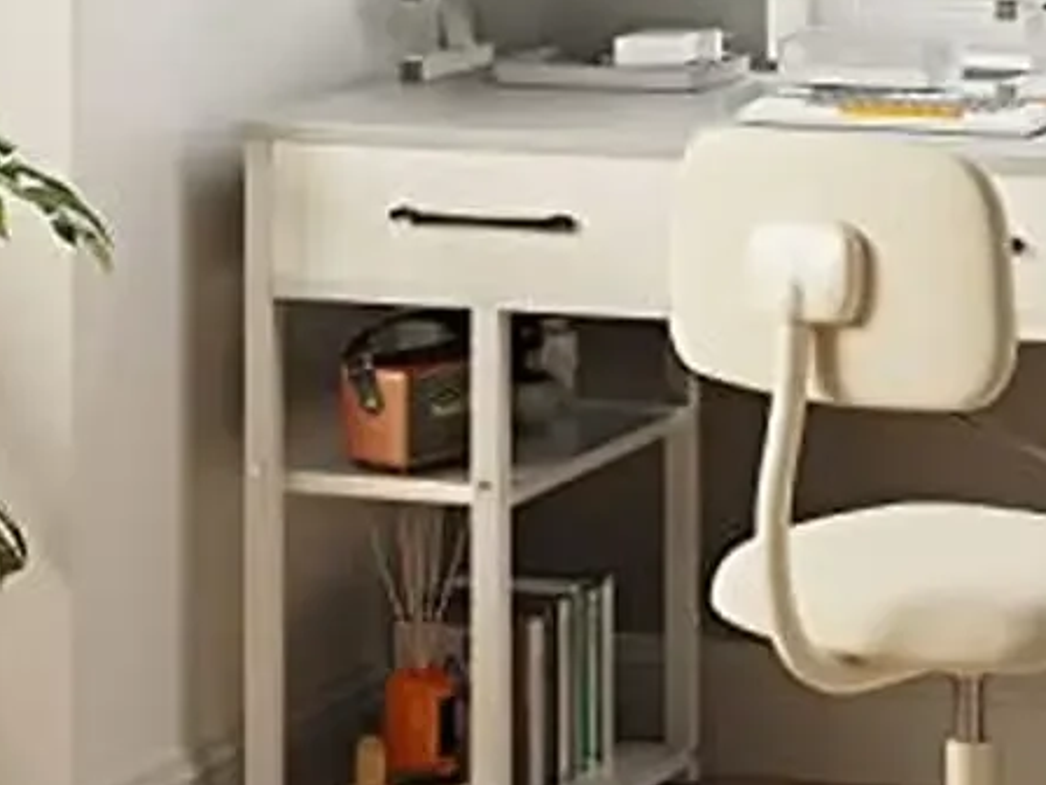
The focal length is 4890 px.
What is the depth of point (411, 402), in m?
5.074
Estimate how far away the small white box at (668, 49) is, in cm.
526.6
